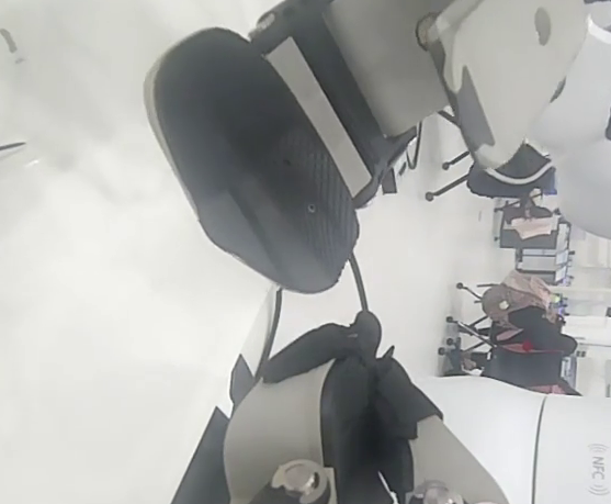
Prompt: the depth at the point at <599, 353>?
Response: Depth: 394.4 centimetres.

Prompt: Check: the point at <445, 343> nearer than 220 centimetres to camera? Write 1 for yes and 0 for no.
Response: 0

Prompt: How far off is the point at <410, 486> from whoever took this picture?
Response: The point at <410, 486> sits about 9.0 centimetres away.

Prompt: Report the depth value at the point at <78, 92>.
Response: Approximately 27.2 centimetres.

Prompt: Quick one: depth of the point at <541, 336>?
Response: 348.2 centimetres, roughly.

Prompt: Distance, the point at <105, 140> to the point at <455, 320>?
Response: ~404.1 centimetres

